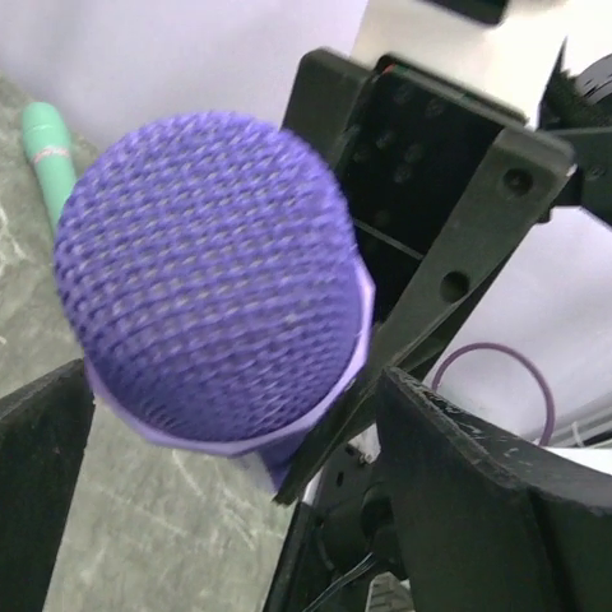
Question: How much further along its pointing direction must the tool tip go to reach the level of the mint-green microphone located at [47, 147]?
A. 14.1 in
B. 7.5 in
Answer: A.

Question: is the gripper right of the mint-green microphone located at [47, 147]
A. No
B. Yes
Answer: B.

